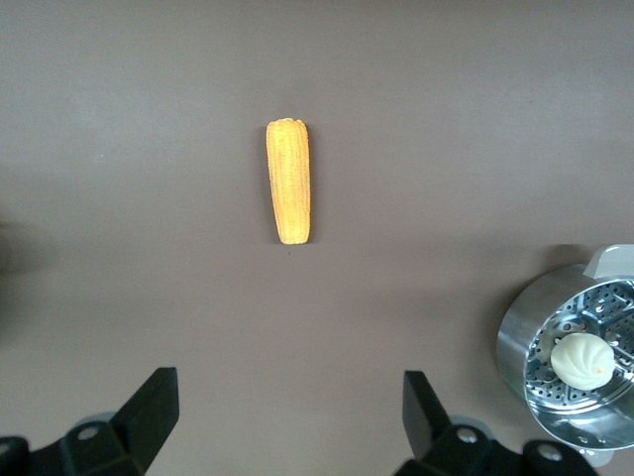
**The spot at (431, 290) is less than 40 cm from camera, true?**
no

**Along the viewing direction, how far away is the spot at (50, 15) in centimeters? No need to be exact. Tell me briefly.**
That's 46 cm.

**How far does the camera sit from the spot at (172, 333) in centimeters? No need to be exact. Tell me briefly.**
About 55 cm from the camera.

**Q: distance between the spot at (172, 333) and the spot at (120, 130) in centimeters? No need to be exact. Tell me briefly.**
The distance is about 28 cm.

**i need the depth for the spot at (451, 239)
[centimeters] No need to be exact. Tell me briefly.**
Somewhere near 53 cm.

